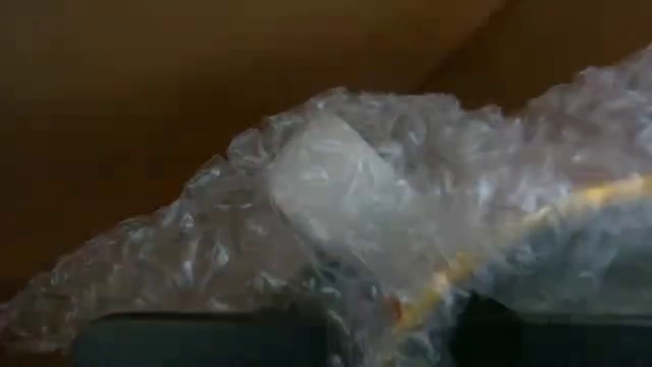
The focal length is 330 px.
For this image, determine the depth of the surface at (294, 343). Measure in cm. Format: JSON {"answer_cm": 3.5}
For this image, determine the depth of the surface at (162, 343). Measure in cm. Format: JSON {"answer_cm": 3.5}
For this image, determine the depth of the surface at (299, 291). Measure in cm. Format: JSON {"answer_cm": 6.5}
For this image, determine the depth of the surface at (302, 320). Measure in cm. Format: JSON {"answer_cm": 3.5}
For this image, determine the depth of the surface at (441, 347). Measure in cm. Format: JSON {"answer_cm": 5.4}
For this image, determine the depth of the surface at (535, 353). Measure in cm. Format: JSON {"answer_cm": 3.5}
